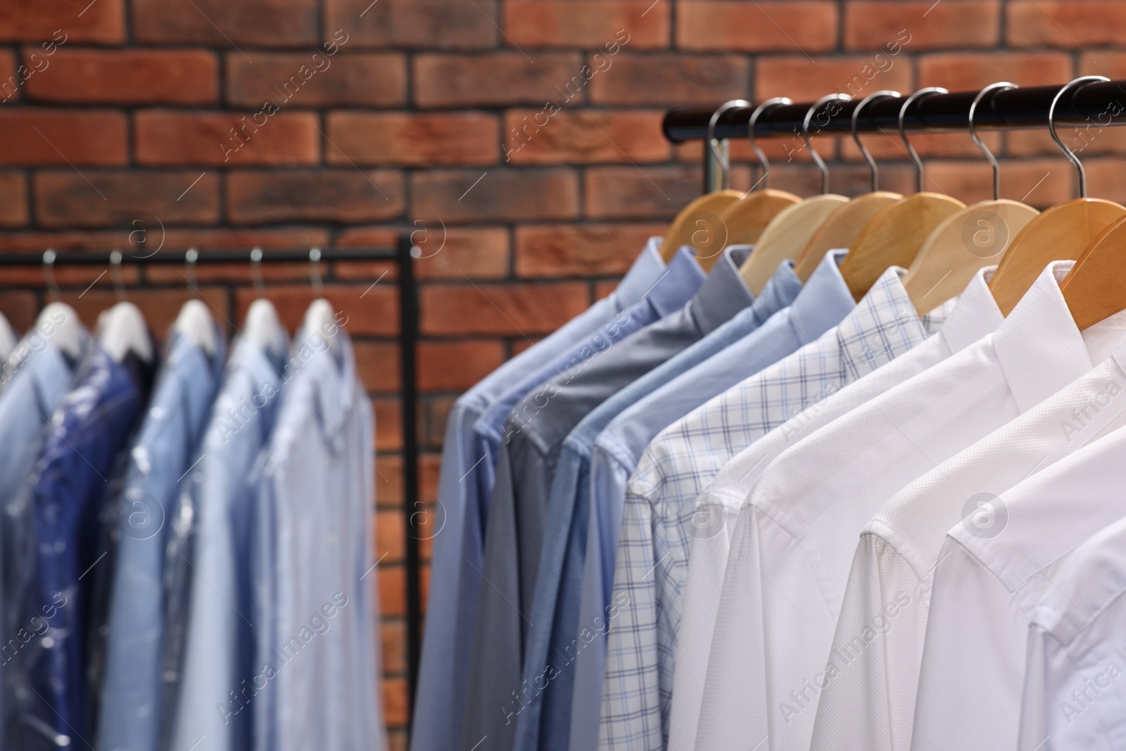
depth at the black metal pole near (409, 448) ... 147 centimetres
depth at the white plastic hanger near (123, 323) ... 130 centimetres
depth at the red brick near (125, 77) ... 158 centimetres
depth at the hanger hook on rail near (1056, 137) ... 101 centimetres
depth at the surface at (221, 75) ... 160 centimetres
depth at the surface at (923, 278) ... 105 centimetres
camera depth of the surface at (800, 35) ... 169 centimetres
